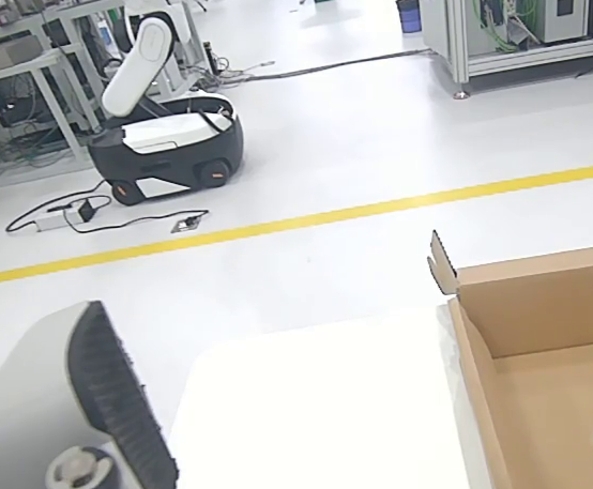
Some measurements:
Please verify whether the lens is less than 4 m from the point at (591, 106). yes
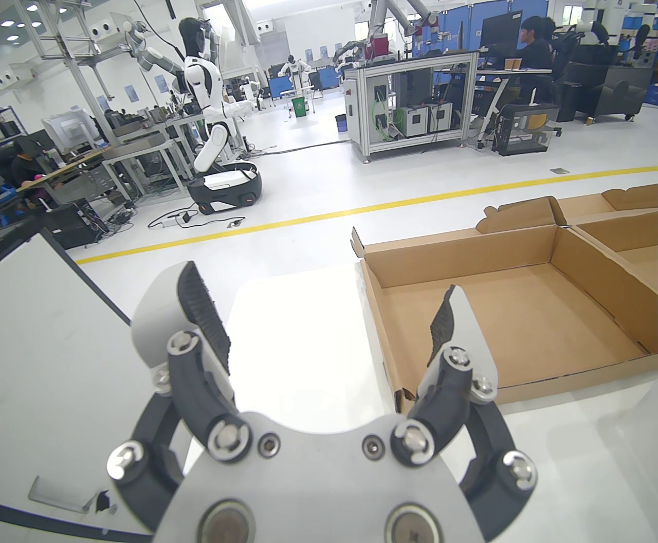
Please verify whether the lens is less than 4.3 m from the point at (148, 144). yes
